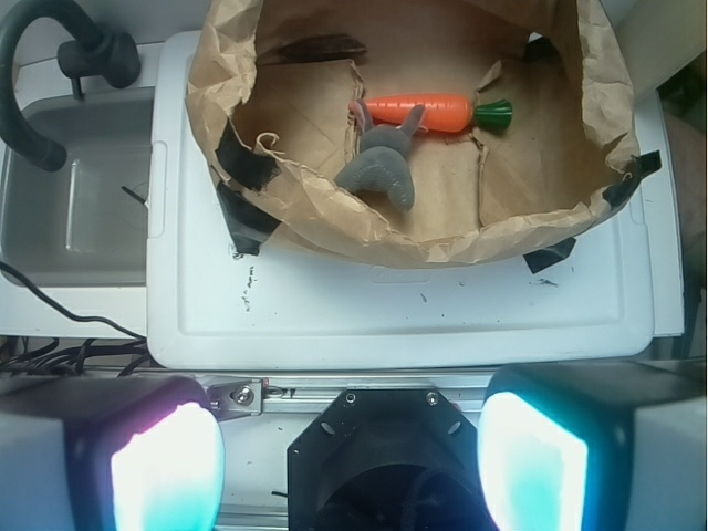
Find the depth of the gray toy sink @ column 77, row 211. I need it in centimeters.

33.0

Length of the straight line joining the gray toy sink @ column 77, row 211 and pixel column 258, row 376, in centimeters?

23.4

How far is the gray animal @ column 382, row 168 from me, looking through this camera, in centimeters?

24.9

Would the bag @ column 333, row 227 be farther from the viewpoint than the black faucet @ column 102, row 60?

no

what is distance of pixel column 69, row 277 to the camera
I need it in centimeters.

31.5

